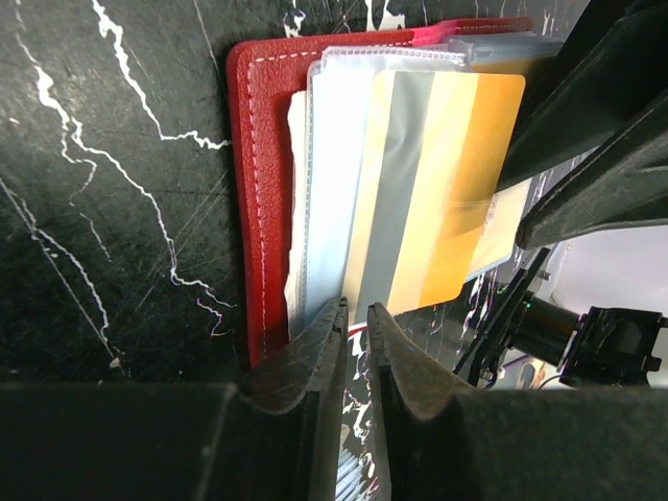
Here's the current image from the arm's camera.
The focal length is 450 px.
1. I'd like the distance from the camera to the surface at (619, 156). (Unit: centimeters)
I'd estimate 12.2 centimeters.
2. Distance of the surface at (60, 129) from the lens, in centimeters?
About 7.0 centimeters.
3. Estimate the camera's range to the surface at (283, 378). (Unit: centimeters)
That's 8.3 centimeters.
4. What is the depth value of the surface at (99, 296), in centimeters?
The surface at (99, 296) sits about 8.5 centimeters away.
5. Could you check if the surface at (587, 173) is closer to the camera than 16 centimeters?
yes
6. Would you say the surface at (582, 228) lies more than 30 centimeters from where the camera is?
no
